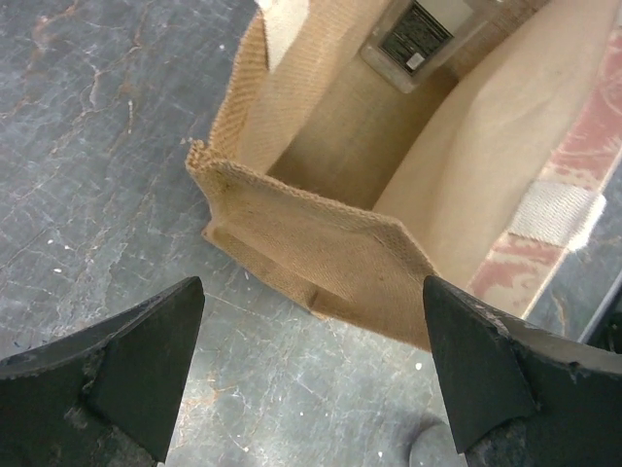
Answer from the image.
What distance separates point (268, 445) from the camera?
Answer: 362 mm.
If I'm looking through this camera, how far away is point (529, 345)?
Answer: 80 mm.
I want to know how far point (529, 345) is from point (259, 267).
Answer: 308 mm.
the depth at point (426, 359)?
Answer: 416 mm.
please estimate depth for point (323, 335)
Answer: 388 mm.
Please report the distance between the lens and point (259, 267).
Answer: 371 mm.
What's the distance between point (91, 38) and point (323, 335)?
Answer: 367 mm.
